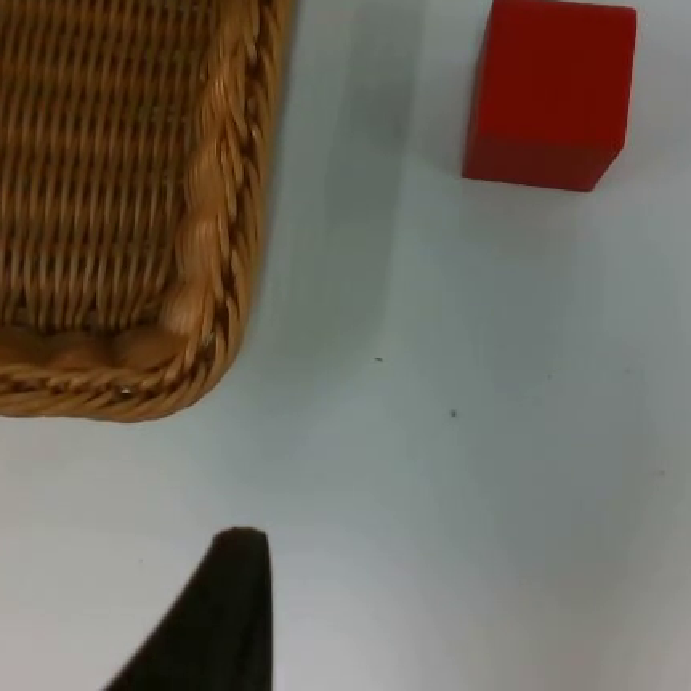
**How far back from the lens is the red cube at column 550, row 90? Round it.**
around 33 centimetres

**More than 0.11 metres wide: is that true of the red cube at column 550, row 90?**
nope

